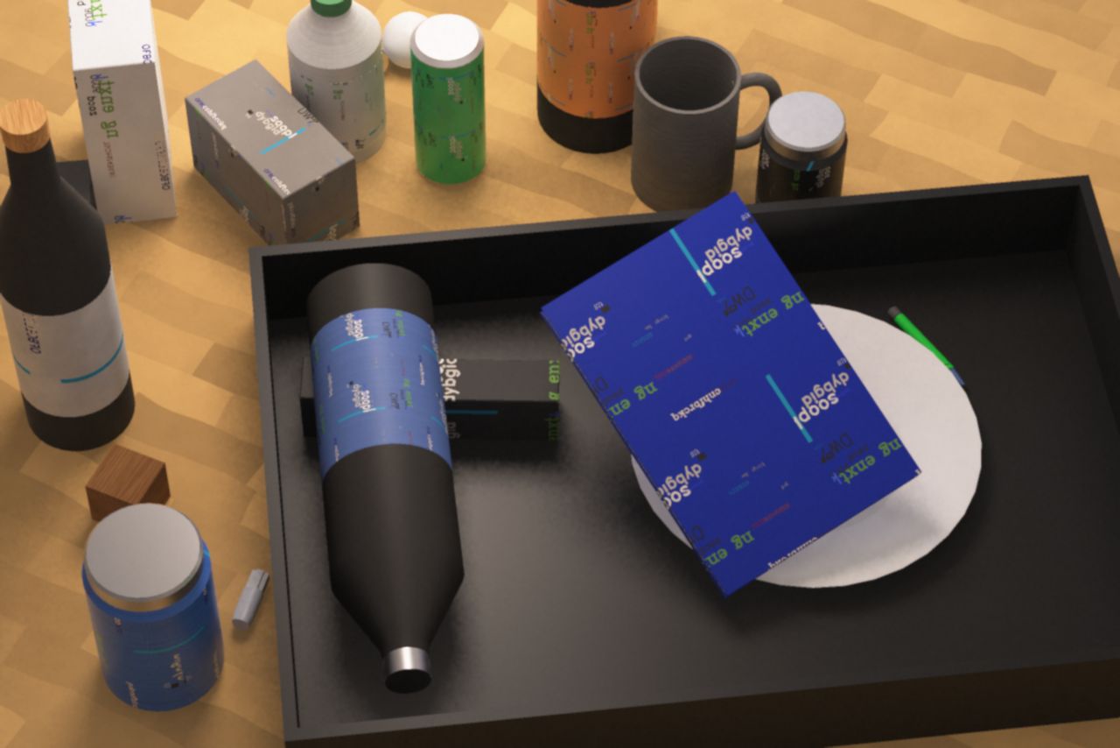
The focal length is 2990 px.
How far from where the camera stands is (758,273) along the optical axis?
2021 mm

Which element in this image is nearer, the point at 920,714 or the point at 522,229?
the point at 920,714

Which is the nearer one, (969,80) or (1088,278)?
(1088,278)

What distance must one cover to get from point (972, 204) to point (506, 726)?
0.544 meters

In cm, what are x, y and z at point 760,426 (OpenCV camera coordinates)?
(13.4, 3.5, 199.8)

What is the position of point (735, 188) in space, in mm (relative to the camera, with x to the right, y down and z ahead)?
(131, -138, 2223)

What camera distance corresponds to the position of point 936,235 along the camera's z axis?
2154mm

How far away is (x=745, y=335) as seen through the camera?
201.1 cm

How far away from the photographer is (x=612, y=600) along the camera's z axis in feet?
6.550

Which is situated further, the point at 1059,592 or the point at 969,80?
the point at 969,80

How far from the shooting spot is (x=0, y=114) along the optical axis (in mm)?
1858

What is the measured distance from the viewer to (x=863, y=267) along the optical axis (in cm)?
217.4

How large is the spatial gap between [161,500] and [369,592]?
7.80 inches

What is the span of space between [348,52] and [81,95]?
7.72 inches

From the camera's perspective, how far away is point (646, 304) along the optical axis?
201.1cm

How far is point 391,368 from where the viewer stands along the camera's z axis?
2005 millimetres

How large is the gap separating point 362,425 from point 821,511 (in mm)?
310
